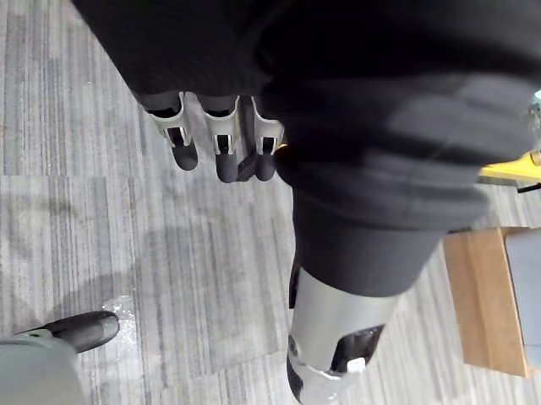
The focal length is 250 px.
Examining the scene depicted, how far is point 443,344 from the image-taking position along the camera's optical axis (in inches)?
43.65

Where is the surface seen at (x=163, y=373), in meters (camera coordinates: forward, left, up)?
(0.570, 0.251, -0.356)

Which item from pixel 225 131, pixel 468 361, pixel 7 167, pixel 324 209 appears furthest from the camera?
pixel 468 361

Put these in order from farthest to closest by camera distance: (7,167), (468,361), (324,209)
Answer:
(468,361) → (7,167) → (324,209)

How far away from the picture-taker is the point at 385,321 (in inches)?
3.15

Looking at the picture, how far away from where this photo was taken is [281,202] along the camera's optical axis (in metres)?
0.816

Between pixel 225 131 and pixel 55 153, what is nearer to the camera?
pixel 225 131

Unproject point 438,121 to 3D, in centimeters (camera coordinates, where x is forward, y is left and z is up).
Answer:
(4.8, -3.0, 1.7)

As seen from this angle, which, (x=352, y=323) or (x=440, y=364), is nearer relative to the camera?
(x=352, y=323)

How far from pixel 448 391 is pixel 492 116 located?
1440 mm

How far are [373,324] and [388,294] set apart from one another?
13mm

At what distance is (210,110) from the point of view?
137 mm

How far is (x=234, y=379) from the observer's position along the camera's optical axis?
63.6 cm

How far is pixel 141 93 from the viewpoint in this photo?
101 millimetres

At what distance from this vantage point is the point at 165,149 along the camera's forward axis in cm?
66.3

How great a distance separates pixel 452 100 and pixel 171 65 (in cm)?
7.3

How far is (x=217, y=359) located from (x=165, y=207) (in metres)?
0.394

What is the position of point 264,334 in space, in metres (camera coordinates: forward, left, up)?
(0.696, 0.034, -0.331)

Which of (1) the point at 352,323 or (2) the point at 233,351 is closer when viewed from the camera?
(1) the point at 352,323

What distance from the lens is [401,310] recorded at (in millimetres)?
990

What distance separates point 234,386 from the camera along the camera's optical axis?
2.075 ft

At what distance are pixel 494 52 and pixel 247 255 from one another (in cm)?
70.1

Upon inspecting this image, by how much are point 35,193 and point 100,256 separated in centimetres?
18.3
